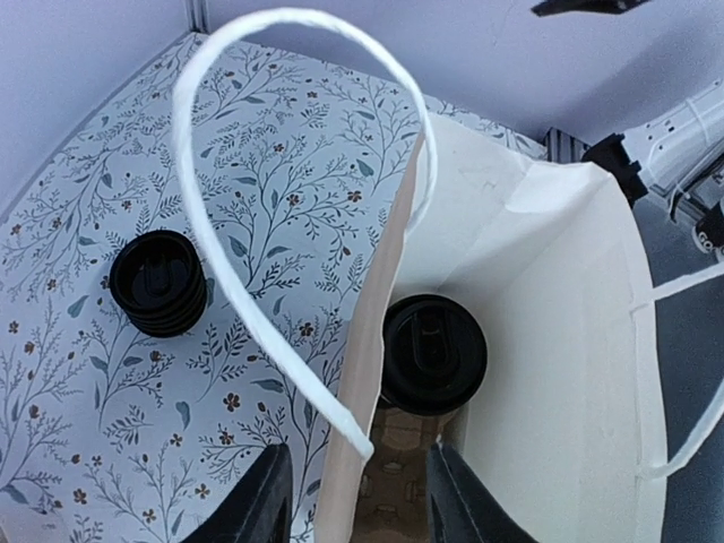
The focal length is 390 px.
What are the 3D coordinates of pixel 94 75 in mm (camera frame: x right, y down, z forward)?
(-431, -312, 475)

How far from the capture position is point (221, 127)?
0.50 meters

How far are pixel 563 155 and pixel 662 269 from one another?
0.852 feet

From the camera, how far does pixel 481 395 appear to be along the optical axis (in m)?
0.29

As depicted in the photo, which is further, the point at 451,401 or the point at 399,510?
the point at 399,510

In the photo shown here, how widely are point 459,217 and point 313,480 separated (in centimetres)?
26.8

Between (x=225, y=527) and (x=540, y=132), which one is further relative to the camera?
(x=540, y=132)

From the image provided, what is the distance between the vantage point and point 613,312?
0.566 feet

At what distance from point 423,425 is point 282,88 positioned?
1.680 ft

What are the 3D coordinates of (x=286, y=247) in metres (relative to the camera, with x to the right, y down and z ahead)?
(-0.080, -0.021, 0.426)

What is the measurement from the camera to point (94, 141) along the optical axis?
46.3 cm

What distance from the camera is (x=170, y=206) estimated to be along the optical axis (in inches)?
16.90

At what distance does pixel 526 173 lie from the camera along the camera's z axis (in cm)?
16.9

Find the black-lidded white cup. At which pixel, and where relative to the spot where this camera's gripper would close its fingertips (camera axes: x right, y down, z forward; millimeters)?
(433, 353), offset (52, 9, 168)

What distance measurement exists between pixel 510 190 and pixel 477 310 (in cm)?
15.2

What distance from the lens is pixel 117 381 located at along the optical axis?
328mm

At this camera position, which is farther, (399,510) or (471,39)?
(471,39)

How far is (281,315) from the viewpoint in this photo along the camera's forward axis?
1.276 ft
